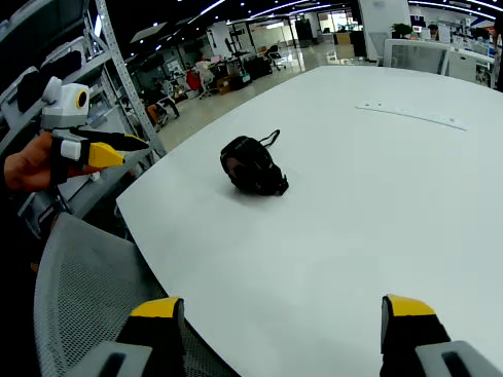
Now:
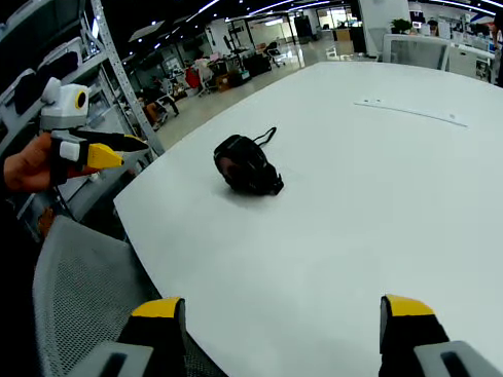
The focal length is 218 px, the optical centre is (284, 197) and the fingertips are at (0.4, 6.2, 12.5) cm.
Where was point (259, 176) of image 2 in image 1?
[265, 176]
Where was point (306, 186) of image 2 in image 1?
[308, 187]
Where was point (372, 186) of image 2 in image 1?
[374, 187]
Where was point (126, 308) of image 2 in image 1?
[129, 307]
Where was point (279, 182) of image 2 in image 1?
[284, 182]
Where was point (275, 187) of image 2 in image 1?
[280, 187]
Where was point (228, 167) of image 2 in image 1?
[235, 168]
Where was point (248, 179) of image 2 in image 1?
[254, 179]
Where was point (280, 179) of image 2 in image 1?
[285, 180]
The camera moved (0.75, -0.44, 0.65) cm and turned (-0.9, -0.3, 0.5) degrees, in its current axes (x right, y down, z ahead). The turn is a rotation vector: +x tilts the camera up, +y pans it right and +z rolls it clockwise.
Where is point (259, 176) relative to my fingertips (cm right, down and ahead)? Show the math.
Match in image 1: (265, 176)
Lens distortion: small
Corrected for the turn = (265, 176) rotated by (0.9, 0.3, -0.5) degrees = (266, 173)
Disparity in x = 266 − 259 = 7 px, too small to triangulate
Depth by eye ≈ 30.3 cm
Right of the camera = (x − centre x) × depth / focal length = (259 − 284) × 30.3 / 218 = -3.5 cm
Down from the camera = (y − centre y) × depth / focal length = (176 − 197) × 30.3 / 218 = -2.9 cm
Offset = (right, down, depth) − fingertips = (-3.5, -2.9, 30.3) − (0.4, 6.2, 12.5) = (-3.9, -9.1, 17.8) cm
Would closing now pinch that exact spot? no
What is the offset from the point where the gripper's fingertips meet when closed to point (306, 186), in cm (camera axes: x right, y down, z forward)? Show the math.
Match in image 1: (308, 187)
Lens distortion: small
Corrected for the turn = (308, 187) rotated by (0.9, 0.3, -0.5) degrees = (309, 183)
Disparity in x = 309 − 306 = 3 px, too small to triangulate
Depth by eye ≈ 32.5 cm
Right of the camera = (x − centre x) × depth / focal length = (306 − 284) × 32.5 / 218 = 3.3 cm
Down from the camera = (y − centre y) × depth / focal length = (186 − 197) × 32.5 / 218 = -1.6 cm
Offset = (right, down, depth) − fingertips = (3.3, -1.6, 32.5) − (0.4, 6.2, 12.5) = (2.9, -7.8, 20.0) cm
Would closing now pinch that exact spot? no
